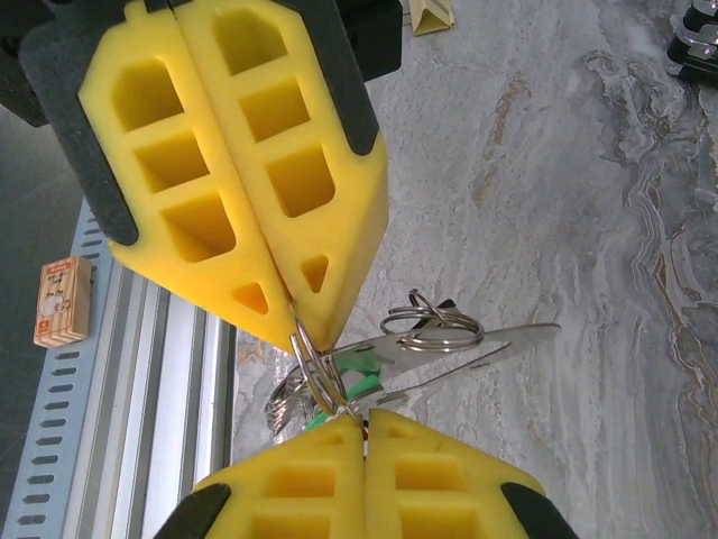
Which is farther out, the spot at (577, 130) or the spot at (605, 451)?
spot at (577, 130)

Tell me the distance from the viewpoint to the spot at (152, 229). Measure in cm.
7

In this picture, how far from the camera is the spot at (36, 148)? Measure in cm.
39

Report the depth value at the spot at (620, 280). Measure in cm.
25

